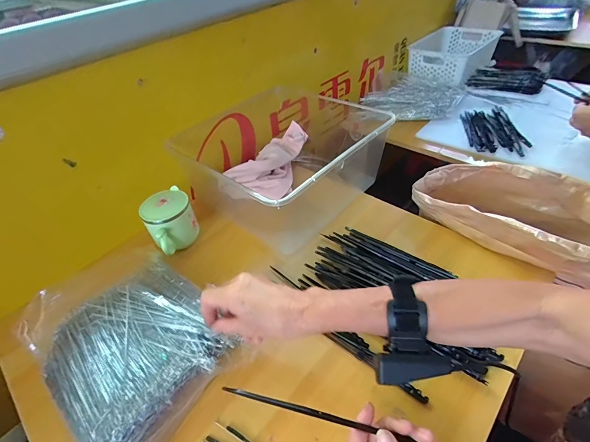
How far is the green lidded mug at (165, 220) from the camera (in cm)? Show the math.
Edge pixels: (157, 192), (186, 248)
True size ≈ 10.6 cm
Size in pixels = √((186 - 157)² + (248 - 192)²) = 63 px
Focal length ≈ 330 px
Depth = focal length × true size / size in pixels = 330 × 10.6 / 63 = 55.5 cm
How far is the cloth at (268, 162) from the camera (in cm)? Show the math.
Edge pixels: (228, 194), (307, 134)
True size ≈ 21.0 cm
Size in pixels = √((307 - 228)² + (194 - 134)²) = 99 px
Depth = focal length × true size / size in pixels = 330 × 21.0 / 99 = 70.0 cm
